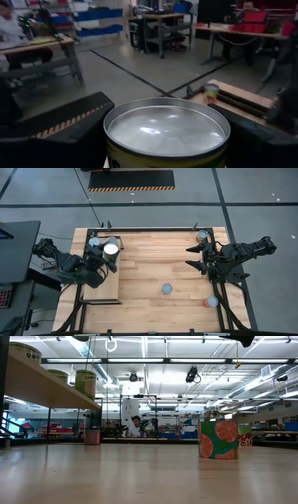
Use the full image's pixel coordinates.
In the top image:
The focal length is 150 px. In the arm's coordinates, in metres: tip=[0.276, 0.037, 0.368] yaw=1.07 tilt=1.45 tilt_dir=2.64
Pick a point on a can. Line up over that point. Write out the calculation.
Can: pixel (166, 130)
Where the gripper would land: (164, 111)
Error right in the picture ≈ 0.001 m
Error up in the picture ≈ -0.020 m
Picture right, in the arm's axes = (cos(yaw), sin(yaw)) = (cos(1.07), sin(1.07)) = (0.480, 0.877)
Picture up, in the arm's axes = (-sin(yaw), cos(yaw)) = (-0.877, 0.480)
Move = error right × picture right + error up × picture up = 0.001 × (0.480, 0.877) + (-0.020) × (-0.877, 0.480) = (0.018, -0.009) m
New position = tip + move = (0.276, 0.037) + (0.018, -0.009) = (0.294, 0.028) m
Length of the move = √(0.018² + (-0.009)²) = 0.02012 m
Lined up before the move (within 0.02 m)? 0.02012 ≥ 0.02, so no
